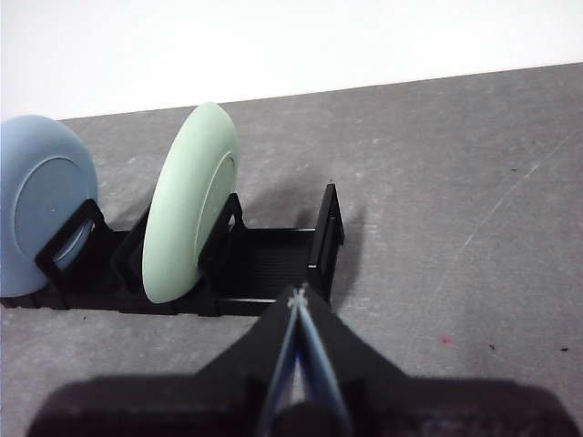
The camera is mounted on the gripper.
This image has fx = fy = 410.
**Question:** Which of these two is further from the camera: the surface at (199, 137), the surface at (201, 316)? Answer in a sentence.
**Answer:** It's the surface at (201, 316).

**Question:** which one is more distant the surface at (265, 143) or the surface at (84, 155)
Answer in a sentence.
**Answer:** It would be the surface at (265, 143).

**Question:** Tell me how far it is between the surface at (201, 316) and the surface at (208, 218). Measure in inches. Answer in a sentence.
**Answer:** It's about 4.5 inches.

